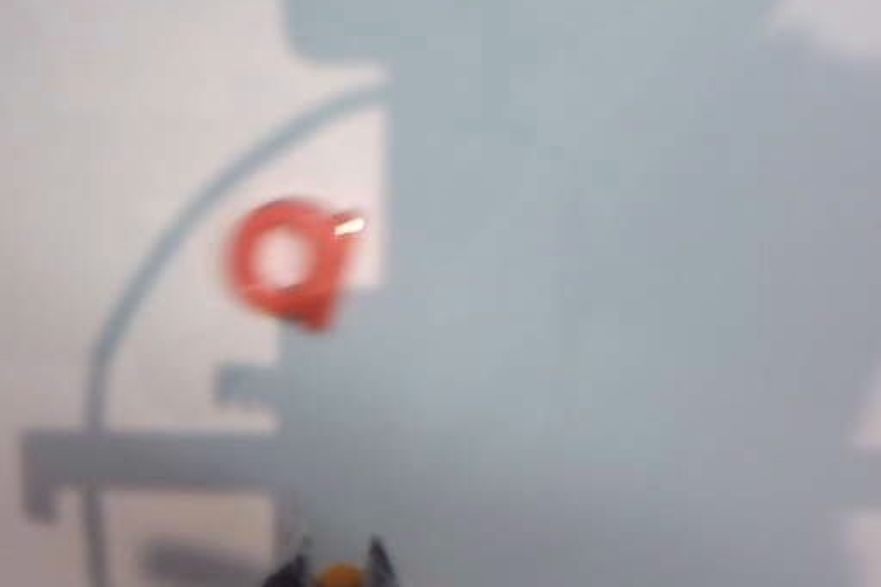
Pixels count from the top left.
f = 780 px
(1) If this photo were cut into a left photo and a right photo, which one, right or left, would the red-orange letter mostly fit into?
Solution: left
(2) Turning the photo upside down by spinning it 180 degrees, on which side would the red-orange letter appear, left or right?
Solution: right
